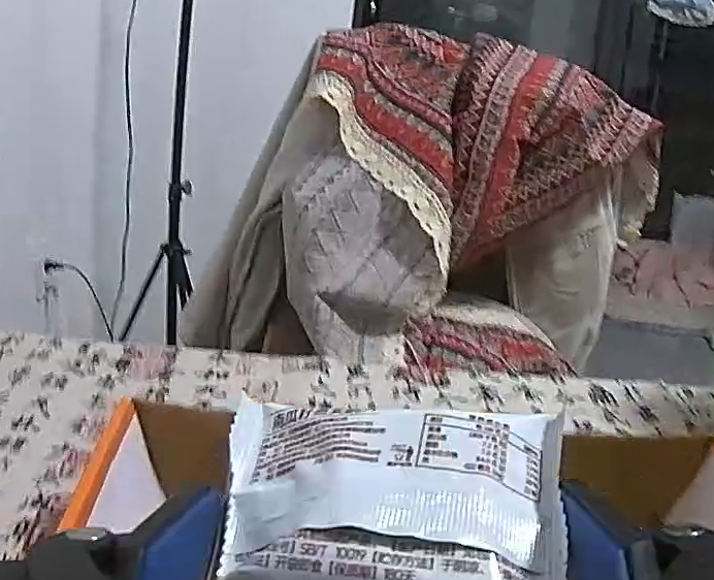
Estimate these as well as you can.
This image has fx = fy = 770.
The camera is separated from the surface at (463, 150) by 103.9 centimetres.
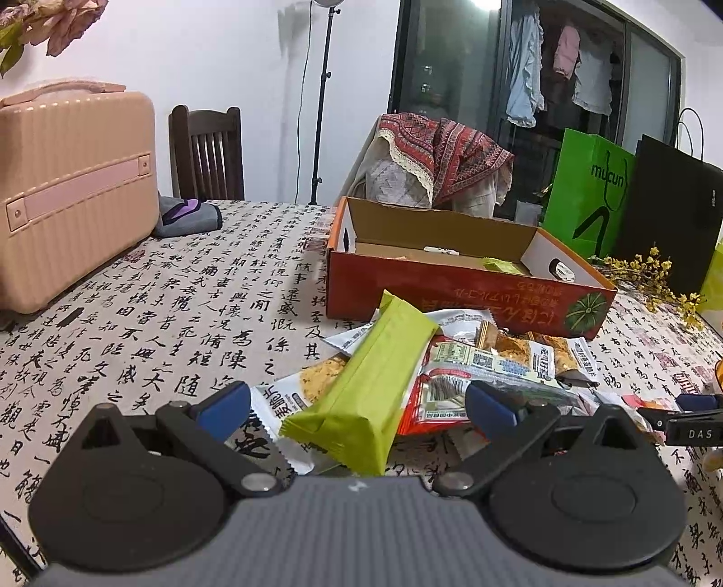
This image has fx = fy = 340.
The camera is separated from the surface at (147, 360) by 24.1 centimetres.
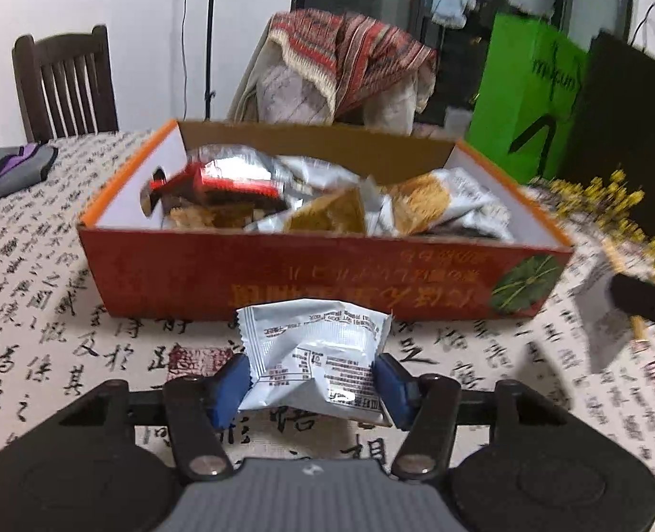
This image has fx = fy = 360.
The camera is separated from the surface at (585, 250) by 37.3 centimetres.
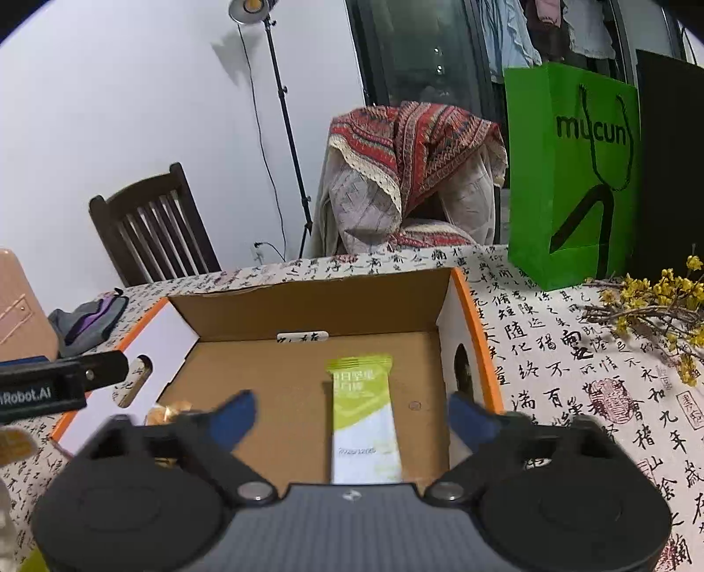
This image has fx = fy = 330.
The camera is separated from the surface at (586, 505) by 4.2 centimetres.
